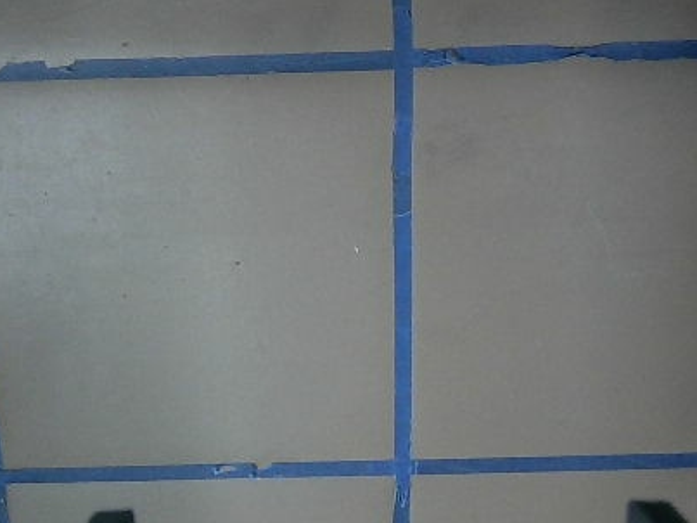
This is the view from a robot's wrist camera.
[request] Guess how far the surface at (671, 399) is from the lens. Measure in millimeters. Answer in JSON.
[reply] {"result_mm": 482}
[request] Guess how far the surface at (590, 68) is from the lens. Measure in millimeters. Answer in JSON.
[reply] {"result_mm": 428}
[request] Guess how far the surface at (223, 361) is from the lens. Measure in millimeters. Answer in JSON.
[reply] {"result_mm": 467}
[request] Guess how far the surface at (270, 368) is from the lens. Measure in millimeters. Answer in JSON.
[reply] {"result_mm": 469}
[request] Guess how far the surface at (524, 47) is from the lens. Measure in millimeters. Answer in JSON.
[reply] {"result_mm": 424}
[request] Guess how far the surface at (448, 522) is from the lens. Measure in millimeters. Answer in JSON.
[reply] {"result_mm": 500}
